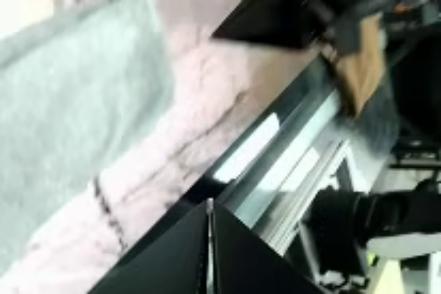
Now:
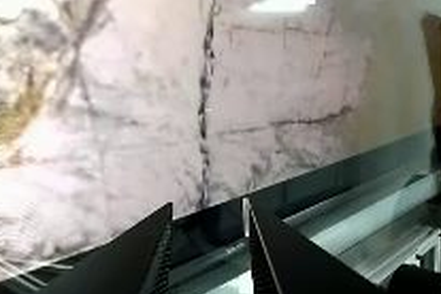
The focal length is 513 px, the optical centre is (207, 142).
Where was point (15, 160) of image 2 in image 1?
out of view
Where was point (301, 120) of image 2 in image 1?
[198, 135]
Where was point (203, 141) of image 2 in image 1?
[109, 216]
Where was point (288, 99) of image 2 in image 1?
[179, 127]
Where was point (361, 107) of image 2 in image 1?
[254, 85]
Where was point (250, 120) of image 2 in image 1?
[148, 170]
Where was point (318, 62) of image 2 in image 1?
[198, 77]
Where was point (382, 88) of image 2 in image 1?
[270, 54]
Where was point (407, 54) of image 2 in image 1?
hidden
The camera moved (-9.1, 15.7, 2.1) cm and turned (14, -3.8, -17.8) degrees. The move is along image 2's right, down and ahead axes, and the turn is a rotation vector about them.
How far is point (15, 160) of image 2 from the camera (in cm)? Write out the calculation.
Same point in image 1: out of view, so can't triangulate
Depth: about 31.6 cm
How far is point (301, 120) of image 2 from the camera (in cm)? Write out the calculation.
Same point in image 1: (198, 135)
Lens distortion: small
Corrected for the turn = (198, 135) rotated by (-14, 3.8, 17.8) degrees = (215, 263)
Shift in y = 263 - 120 = 143 px
Pixels from centre = 263 - 142 = 121 px
Depth = (focal length * move down - pixels from centre * move ahead) / shift = (513 * 15.7 - 121 * 2.1) / 143 = (8054.1 - 254.1) / 143 = 7800 / 143 = 54.5 cm
